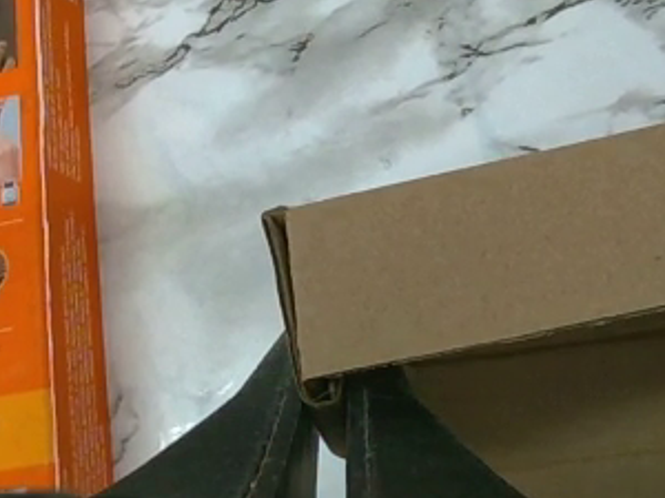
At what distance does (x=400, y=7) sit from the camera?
20.5cm

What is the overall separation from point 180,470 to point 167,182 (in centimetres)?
13.3

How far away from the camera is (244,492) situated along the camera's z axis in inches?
3.16

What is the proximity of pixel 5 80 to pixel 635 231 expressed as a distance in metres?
0.152

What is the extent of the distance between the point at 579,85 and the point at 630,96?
0.011 meters

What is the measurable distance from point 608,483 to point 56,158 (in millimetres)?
138

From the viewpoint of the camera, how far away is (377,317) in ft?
0.344

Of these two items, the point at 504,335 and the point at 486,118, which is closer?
the point at 504,335

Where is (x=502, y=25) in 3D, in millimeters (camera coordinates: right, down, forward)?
(39, -52, 198)

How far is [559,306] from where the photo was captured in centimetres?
9.9

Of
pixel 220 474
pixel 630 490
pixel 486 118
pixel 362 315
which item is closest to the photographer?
pixel 220 474

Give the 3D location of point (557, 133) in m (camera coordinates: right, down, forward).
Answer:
(0.050, -0.025, 0.189)

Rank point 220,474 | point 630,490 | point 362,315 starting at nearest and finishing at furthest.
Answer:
point 220,474 → point 362,315 → point 630,490

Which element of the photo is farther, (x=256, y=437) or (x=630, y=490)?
(x=630, y=490)

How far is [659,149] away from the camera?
10.3 cm

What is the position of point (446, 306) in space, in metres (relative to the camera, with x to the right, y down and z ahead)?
(0.014, 0.007, 0.103)

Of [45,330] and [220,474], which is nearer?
[220,474]

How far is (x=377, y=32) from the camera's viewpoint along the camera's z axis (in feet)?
0.674

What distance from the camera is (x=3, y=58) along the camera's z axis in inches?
7.92

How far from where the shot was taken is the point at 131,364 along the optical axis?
204mm

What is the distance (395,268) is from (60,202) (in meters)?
0.115

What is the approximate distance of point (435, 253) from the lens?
106 millimetres

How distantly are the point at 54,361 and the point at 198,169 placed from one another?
56mm
